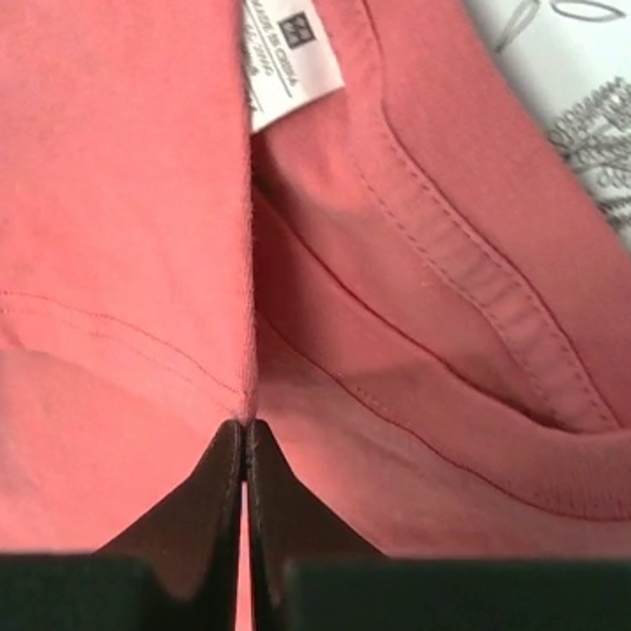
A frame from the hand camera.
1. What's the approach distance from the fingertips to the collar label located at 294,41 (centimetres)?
Around 4 centimetres.
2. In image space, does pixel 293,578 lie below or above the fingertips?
Below.
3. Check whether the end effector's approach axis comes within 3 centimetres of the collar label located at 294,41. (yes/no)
No.
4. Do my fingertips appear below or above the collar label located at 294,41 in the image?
Below.
